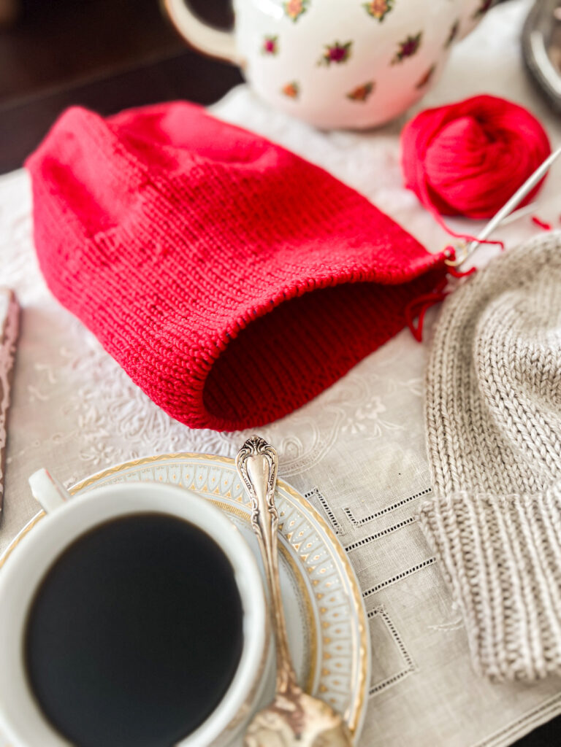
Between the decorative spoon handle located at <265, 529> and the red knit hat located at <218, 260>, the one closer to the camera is the decorative spoon handle.
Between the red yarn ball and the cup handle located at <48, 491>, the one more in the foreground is the cup handle.
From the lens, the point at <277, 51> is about 42.2 centimeters away.
